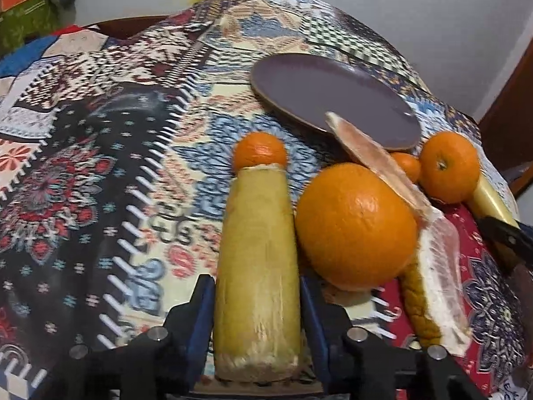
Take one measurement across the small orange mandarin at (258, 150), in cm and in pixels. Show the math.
Real size ~ 3.3 cm
Edges: (233, 154), (284, 148)
Apparent size = sqrt((284 - 233)**2 + (154 - 148)**2) = 51 px
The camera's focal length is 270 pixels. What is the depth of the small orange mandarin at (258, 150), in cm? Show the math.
Depth = focal length * real size / apparent size = 270 * 3.3 / 51 = 17.5 cm
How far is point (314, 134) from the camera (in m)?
0.226
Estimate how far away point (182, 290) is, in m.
0.121
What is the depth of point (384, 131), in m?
0.250
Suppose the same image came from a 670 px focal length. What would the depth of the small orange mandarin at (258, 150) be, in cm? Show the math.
Depth = focal length * real size / apparent size = 670 * 3.3 / 51 = 43.4 cm
